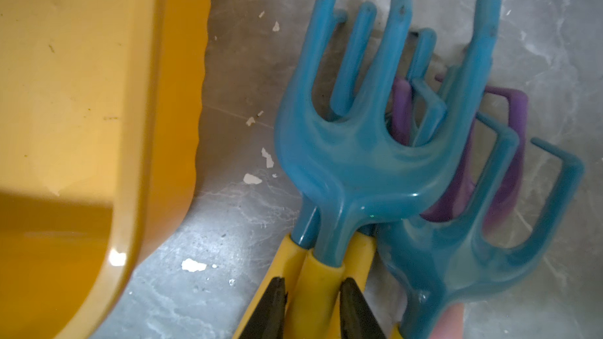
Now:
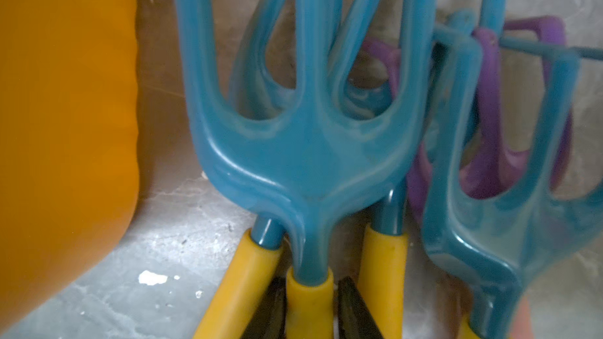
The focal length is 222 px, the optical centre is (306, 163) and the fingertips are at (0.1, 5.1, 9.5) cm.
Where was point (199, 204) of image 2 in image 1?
[238, 204]
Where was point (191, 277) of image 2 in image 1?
[227, 266]
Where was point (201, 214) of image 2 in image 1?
[240, 213]
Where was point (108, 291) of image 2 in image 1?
[155, 274]
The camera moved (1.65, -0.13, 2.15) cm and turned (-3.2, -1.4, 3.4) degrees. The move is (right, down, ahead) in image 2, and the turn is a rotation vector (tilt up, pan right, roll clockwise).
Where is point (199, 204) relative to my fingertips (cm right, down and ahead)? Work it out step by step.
In image 1: (238, 204)
Lens distortion: small
Corrected for the turn = (238, 204) rotated by (3.2, 1.4, -3.4) degrees = (247, 195)
Parallax in x = 247 − 199 = 48 px
Pixels from centre = 247 − 306 = -59 px
Depth = (focal length × move right − pixels from centre × move ahead) / parallax = (222 × 1.65 − (-59) × 2.15) / 48 = (366.3 − (-126.85)) / 48 = 493.15 / 48 = 10.3 cm
Right of the camera = (x − centre x) × depth / focal length = (199 − 306) × 10.3 / 222 = -5.0 cm
Down from the camera = (y − centre y) × depth / focal length = (204 − 163) × 10.3 / 222 = 1.9 cm
From the fingertips = (right, down, depth) − fingertips = (-5.0, 1.9, 10.3) − (0.1, 5.1, 9.5) = (-5.1, -3.2, 0.8) cm
Between the fingers? no
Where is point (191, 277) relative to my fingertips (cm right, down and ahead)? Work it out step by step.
In image 1: (227, 266)
Lens distortion: small
Corrected for the turn = (227, 266) rotated by (3.2, 1.4, -3.4) degrees = (241, 255)
Parallax in x = 241 − 191 = 50 px
Pixels from centre = 241 − 306 = -65 px
Depth = (focal length × move right − pixels from centre × move ahead) / parallax = (222 × 1.65 − (-65) × 2.15) / 50 = (366.3 − (-139.75)) / 50 = 506.05 / 50 = 10.1 cm
Right of the camera ≈ -5.3 cm
Down from the camera ≈ 4.9 cm
From the fingertips = (right, down, depth) − fingertips = (-5.3, 4.9, 10.1) − (0.1, 5.1, 9.5) = (-5.4, -0.2, 0.6) cm
Between the fingers? no
